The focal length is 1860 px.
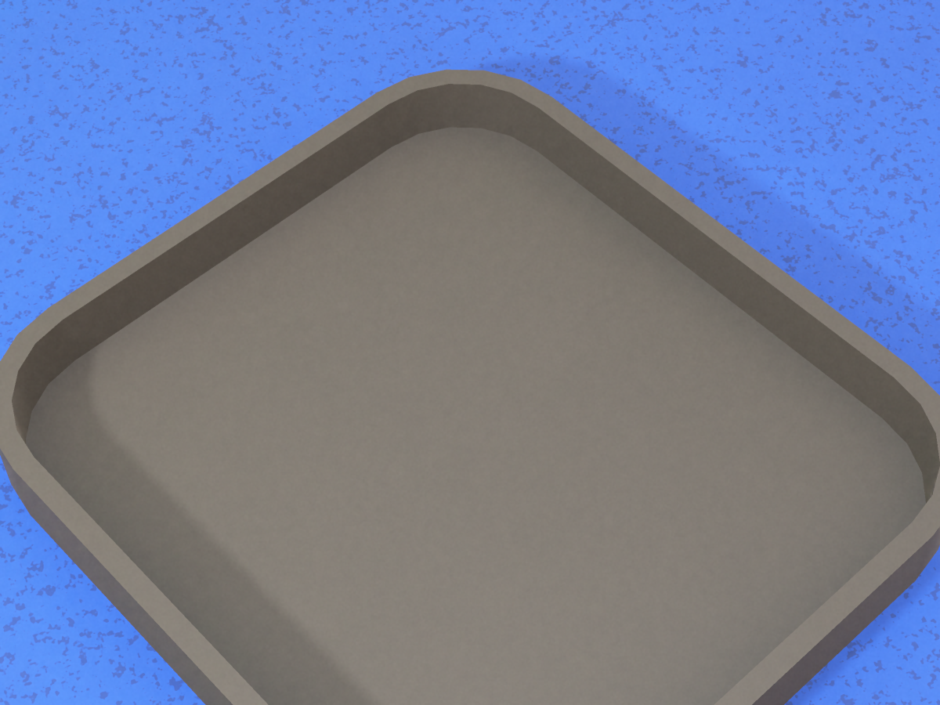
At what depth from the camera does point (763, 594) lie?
0.400 meters

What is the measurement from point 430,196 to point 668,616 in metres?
0.130

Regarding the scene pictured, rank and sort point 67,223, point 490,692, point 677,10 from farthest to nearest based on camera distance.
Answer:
point 677,10 > point 67,223 > point 490,692

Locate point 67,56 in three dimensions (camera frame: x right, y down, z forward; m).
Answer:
(-0.109, -0.080, 0.502)

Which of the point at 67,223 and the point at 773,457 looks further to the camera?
the point at 67,223

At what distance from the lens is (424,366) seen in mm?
436

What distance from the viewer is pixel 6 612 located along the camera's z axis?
0.401 meters

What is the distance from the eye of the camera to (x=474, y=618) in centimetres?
39.7

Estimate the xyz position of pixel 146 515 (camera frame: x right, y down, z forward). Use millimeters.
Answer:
(-72, 36, 412)

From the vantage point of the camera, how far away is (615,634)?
0.394 metres

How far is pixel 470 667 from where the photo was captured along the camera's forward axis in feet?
1.279

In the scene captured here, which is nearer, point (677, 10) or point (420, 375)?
point (420, 375)

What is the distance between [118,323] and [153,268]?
16mm

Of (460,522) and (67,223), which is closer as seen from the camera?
(460,522)

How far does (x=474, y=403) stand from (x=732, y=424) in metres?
0.059

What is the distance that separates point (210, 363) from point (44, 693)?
8.8cm

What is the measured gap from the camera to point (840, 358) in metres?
0.426

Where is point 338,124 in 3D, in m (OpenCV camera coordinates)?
(-0.033, -0.057, 0.461)

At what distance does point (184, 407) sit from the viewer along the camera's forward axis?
1.409 feet

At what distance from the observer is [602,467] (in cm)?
41.9

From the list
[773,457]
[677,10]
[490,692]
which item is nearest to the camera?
[490,692]

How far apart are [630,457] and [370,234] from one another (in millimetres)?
90

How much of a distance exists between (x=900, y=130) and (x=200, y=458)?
0.664ft
